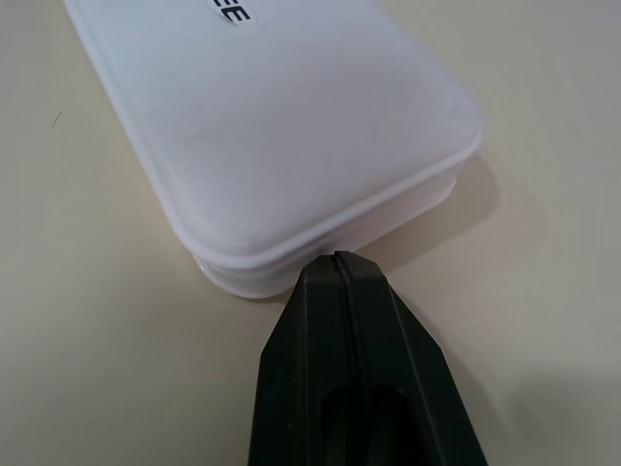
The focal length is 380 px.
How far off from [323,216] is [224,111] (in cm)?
3.8

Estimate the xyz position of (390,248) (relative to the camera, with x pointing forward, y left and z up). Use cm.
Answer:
(11.2, -2.5, -0.4)

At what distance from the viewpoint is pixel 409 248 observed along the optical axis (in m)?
0.11

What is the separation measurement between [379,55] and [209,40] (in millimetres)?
49

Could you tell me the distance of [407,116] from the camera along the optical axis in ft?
0.32

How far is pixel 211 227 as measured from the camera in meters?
0.08

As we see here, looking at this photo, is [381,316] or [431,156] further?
[431,156]

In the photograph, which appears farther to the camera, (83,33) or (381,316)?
(83,33)

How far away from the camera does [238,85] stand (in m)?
0.10

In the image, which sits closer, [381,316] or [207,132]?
[381,316]

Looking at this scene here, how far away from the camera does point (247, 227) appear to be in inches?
3.15

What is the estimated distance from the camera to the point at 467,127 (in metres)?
0.10

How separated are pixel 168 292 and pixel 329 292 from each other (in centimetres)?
5.3

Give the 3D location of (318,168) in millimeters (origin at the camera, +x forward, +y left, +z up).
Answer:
(88, -3, 15)

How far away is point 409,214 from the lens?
0.11m

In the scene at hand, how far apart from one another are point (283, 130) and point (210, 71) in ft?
0.10

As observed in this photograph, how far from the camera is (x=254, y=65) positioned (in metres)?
0.10

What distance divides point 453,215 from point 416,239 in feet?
0.05

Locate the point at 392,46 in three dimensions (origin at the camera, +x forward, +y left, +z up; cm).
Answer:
(11.1, -2.5, 5.4)

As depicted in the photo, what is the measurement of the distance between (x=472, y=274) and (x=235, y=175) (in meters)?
0.07

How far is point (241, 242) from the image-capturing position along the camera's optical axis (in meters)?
0.08
